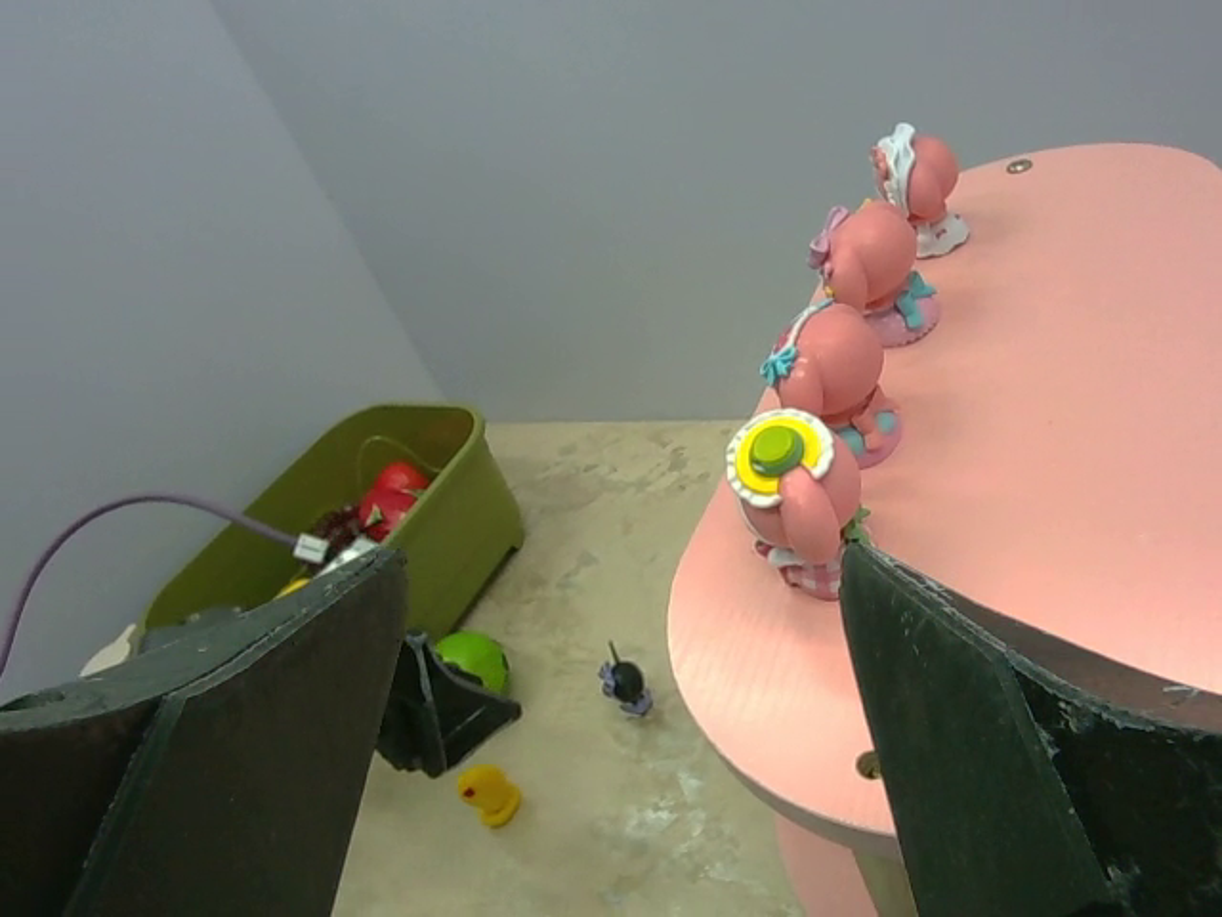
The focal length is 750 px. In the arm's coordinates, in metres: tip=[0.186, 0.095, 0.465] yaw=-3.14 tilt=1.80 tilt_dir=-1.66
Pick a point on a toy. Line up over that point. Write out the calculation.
Toy: pixel (913, 163)
Where the gripper would land: (749, 803)
Gap right in the picture ≈ 0.129 m
Gap up in the picture ≈ 0.253 m
Picture right, in the arm's axes = (cos(yaw), sin(yaw)) = (cos(-3.14), sin(-3.14)) = (-1.000, -0.002)
Picture up, in the arm's axes = (-sin(yaw), cos(yaw)) = (0.002, -1.000)
Move = gap right × picture right + gap up × picture up = 0.129 × (-1.000, -0.002) + 0.253 × (0.002, -1.000) = (-0.128, -0.253) m
Target = tip + move = (0.186, 0.095) + (-0.128, -0.253) = (0.058, -0.158) m
Distance to move = √((-0.128)² + (-0.253)²) = 0.284 m
Lined up already (within 0.02 m)? 0.284 ≥ 0.02, so no
